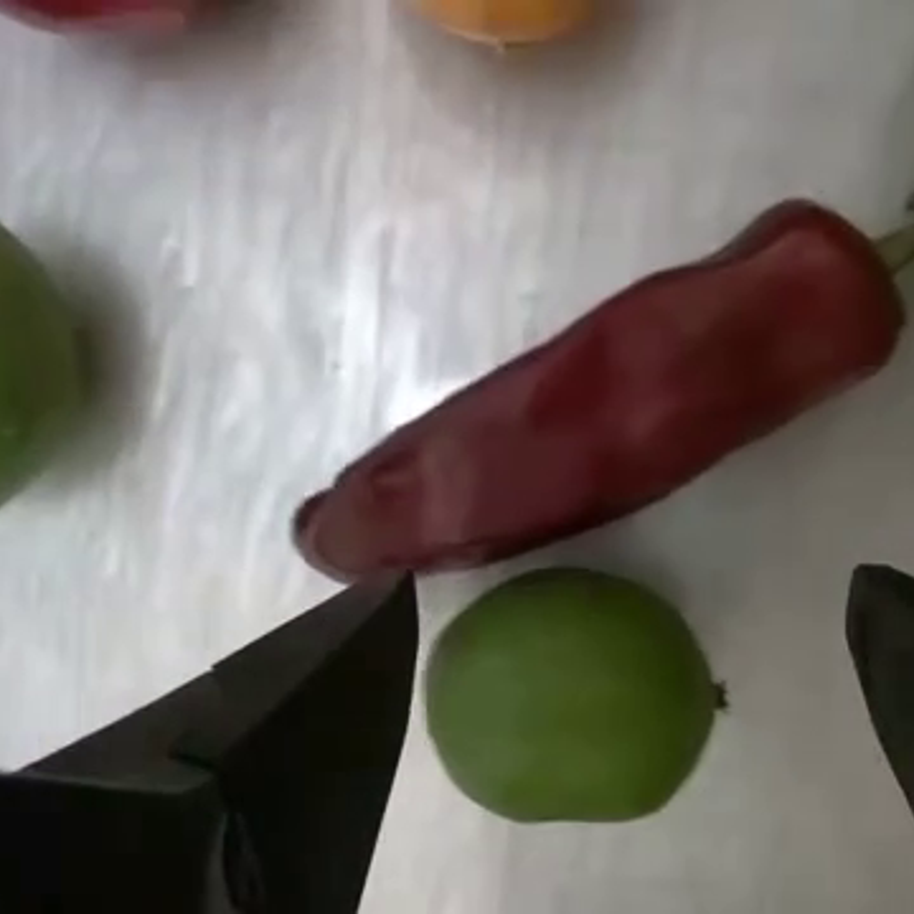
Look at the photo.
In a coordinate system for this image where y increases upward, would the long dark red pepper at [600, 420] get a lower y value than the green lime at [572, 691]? No.
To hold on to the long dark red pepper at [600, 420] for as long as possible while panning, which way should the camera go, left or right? Right.
